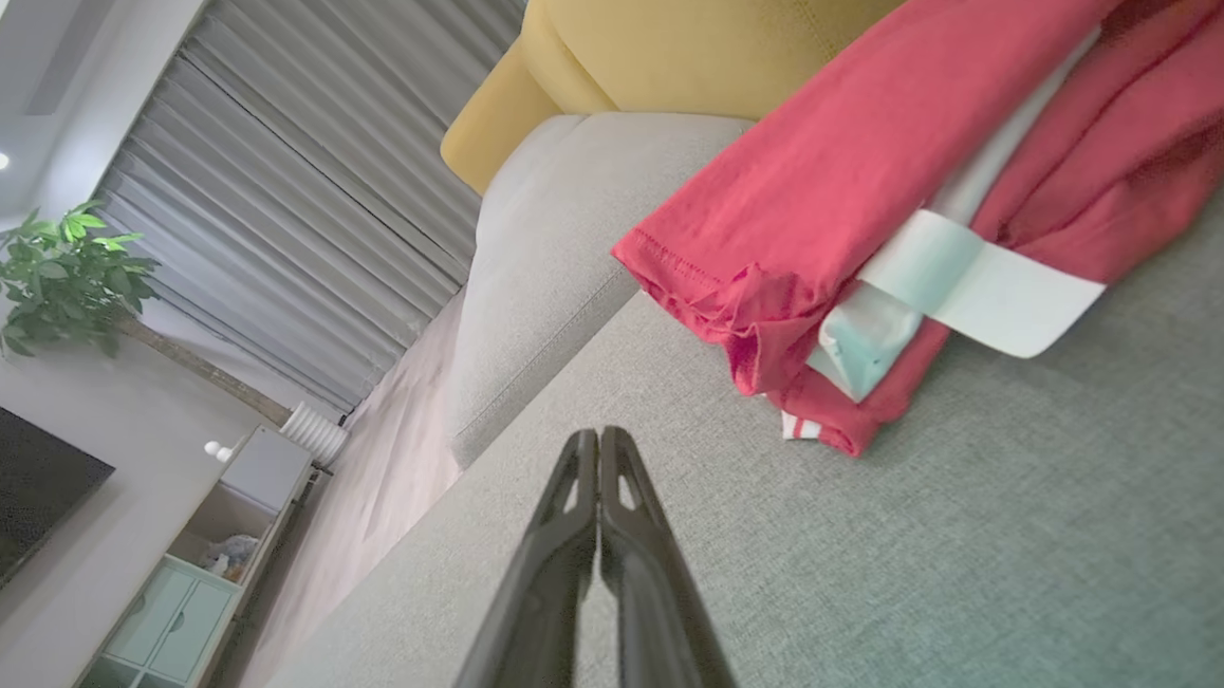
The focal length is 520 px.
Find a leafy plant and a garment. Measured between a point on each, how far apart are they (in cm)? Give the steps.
Leafy plant: at (69, 275), depth ≈ 241.3 cm
Garment: at (839, 159), depth ≈ 17.9 cm
Difference across the image ≈ 267.6 cm
Depth difference = 241.3 − 17.9 = 223.4 cm
Straight-line distance = √(difference across the image² + depth difference²) = √(267.6² + 223.4²) = 348.6 cm
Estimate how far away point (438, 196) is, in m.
3.368
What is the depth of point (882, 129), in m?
0.169
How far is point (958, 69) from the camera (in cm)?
15.8
